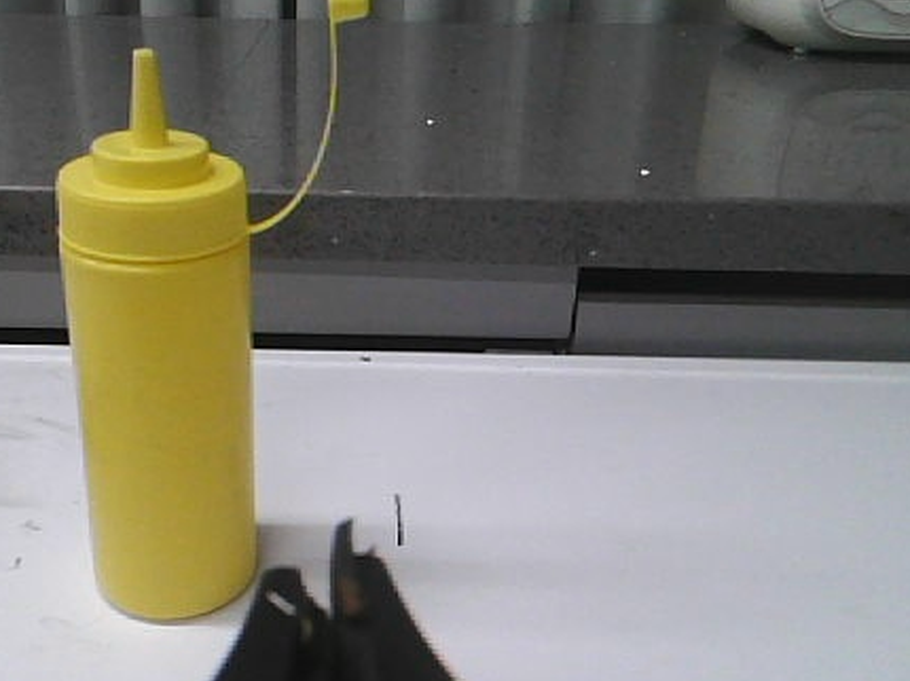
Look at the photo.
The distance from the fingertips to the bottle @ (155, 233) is 8.7 inches.
